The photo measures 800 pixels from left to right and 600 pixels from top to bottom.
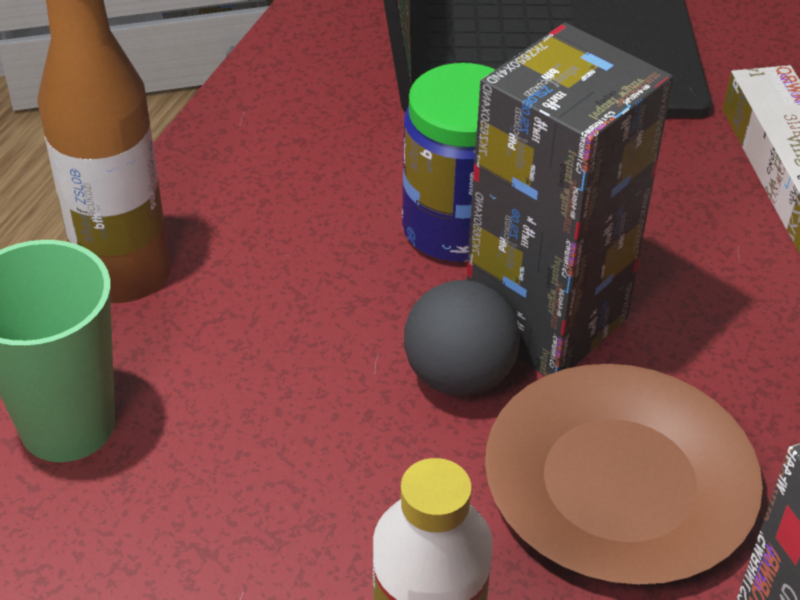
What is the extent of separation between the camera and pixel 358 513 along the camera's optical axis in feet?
2.444

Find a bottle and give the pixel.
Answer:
(432, 539)

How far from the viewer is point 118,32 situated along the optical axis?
7.276 ft

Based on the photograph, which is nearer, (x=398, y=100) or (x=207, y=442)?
(x=207, y=442)

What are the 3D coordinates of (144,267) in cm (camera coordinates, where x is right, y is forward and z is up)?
(-15.6, 84.2, 2.0)

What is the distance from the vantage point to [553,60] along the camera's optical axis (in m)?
0.727

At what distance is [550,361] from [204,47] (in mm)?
1596

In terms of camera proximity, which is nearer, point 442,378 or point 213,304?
point 442,378

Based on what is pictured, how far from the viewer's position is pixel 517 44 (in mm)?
1032

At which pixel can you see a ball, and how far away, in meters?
(461, 338), 0.758 meters

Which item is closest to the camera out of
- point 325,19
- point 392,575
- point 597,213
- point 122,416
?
point 392,575

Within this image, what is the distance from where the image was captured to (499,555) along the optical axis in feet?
2.386

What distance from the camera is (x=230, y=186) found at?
933 mm

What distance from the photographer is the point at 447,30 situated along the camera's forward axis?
1.043 m

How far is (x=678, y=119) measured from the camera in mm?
992

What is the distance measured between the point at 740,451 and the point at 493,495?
0.142 m

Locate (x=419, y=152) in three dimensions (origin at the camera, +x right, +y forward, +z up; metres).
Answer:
(0.012, 0.828, 0.089)

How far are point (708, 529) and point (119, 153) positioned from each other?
1.257ft

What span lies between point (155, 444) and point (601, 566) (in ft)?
0.843
